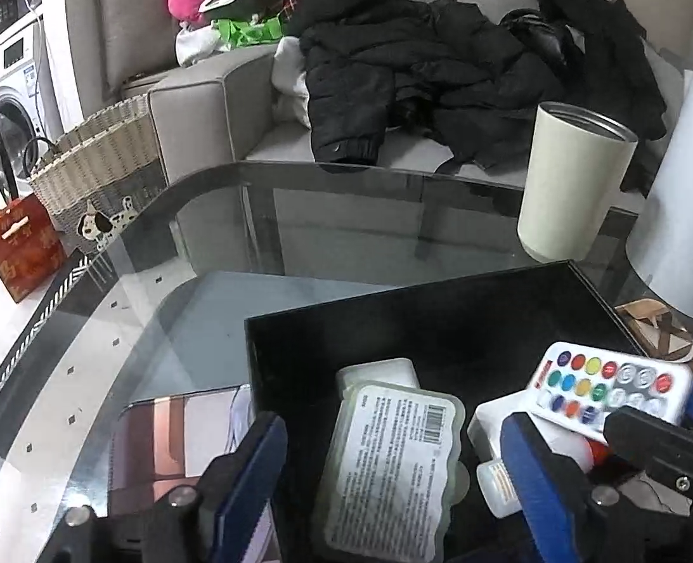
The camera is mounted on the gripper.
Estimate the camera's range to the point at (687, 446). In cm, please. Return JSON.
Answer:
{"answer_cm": 7}
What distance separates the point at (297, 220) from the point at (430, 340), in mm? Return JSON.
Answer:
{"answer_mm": 240}
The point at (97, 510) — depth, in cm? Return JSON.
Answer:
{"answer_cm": 16}
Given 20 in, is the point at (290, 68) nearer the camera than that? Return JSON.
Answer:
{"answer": false}
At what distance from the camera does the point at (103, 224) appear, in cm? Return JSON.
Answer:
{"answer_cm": 89}
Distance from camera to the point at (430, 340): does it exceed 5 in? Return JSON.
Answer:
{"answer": true}
